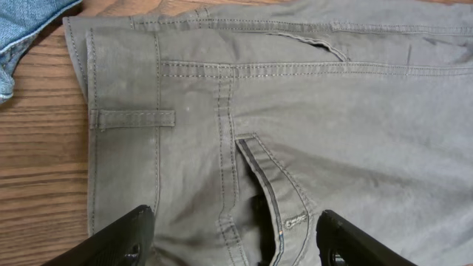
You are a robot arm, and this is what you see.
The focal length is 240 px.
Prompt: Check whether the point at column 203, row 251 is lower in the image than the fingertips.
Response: yes

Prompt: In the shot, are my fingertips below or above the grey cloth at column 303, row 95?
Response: below

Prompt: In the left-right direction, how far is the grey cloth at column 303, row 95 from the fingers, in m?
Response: right by 0.062 m

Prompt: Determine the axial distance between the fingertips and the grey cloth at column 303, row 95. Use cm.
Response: about 14.7 cm

